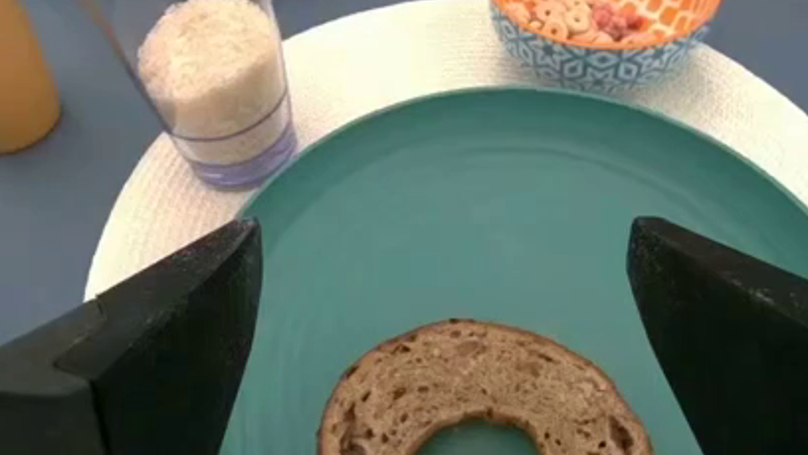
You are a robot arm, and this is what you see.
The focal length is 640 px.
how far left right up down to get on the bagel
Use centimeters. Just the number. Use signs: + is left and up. -2.6, -10.7
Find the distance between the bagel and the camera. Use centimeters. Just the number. 22.4
